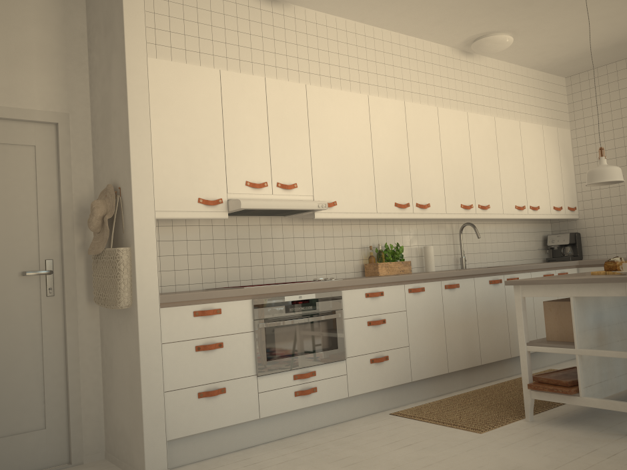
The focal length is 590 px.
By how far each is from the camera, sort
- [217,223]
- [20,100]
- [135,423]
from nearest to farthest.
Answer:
[135,423] → [20,100] → [217,223]

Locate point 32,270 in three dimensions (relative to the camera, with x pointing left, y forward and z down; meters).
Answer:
(1.59, 3.32, 0.20)

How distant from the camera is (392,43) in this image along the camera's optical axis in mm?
4780

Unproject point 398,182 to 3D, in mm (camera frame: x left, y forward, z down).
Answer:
(-670, 4664, -415)

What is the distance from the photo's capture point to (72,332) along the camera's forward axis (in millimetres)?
3383

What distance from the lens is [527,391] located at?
3626 millimetres

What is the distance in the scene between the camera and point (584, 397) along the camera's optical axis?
3357 millimetres

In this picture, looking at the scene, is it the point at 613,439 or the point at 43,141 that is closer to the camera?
the point at 613,439

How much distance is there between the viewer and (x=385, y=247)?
4.82m

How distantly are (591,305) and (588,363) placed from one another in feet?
1.12

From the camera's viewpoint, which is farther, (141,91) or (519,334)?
(519,334)

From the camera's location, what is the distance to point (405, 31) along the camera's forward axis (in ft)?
15.8

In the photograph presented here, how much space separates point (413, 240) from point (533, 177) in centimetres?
156

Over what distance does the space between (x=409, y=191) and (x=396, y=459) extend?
2.26m

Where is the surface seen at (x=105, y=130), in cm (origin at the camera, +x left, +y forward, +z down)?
(118, 335, -60)

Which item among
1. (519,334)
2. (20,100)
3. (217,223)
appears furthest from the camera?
(217,223)

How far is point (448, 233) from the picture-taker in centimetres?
549

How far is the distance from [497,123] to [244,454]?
3807 mm

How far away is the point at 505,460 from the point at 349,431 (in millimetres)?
1019

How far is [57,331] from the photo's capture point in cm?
337

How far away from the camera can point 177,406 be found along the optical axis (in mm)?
3152

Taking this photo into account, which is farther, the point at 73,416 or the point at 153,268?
the point at 73,416

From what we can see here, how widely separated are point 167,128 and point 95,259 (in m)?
0.87
